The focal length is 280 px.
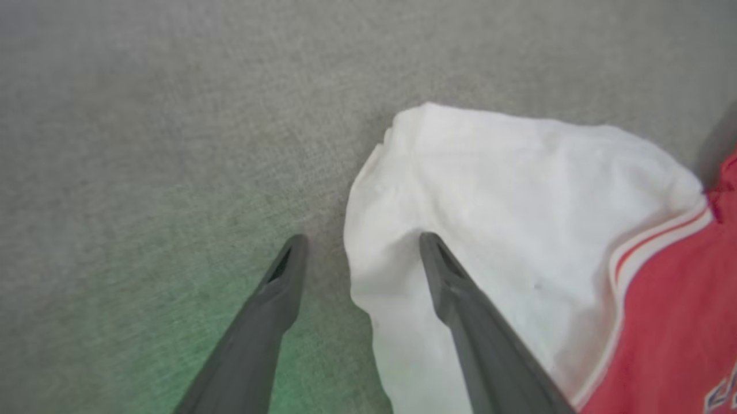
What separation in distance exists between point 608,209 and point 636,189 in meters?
0.02

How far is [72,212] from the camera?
0.436 ft

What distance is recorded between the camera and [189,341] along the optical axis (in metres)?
0.12

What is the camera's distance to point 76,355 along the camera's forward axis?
11.8cm

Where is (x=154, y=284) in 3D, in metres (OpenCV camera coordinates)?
(-0.098, 0.041, 0.129)

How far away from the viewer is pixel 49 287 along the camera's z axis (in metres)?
0.12

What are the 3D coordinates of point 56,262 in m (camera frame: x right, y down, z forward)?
(-0.147, 0.032, 0.128)

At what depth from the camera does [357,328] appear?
5.06 inches

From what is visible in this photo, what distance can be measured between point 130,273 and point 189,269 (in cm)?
2.9

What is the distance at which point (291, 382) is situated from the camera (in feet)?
0.41

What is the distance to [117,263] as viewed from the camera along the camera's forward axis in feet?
0.42

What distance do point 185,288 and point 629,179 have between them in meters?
0.24

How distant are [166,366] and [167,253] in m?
0.05

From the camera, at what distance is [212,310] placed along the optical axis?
0.13 metres

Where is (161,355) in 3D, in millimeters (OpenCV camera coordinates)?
(-91, 71, 122)

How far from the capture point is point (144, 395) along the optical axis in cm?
11.7

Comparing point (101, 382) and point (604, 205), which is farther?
point (604, 205)

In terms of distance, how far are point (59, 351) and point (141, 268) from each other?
0.05m

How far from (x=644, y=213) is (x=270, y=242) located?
0.660 ft
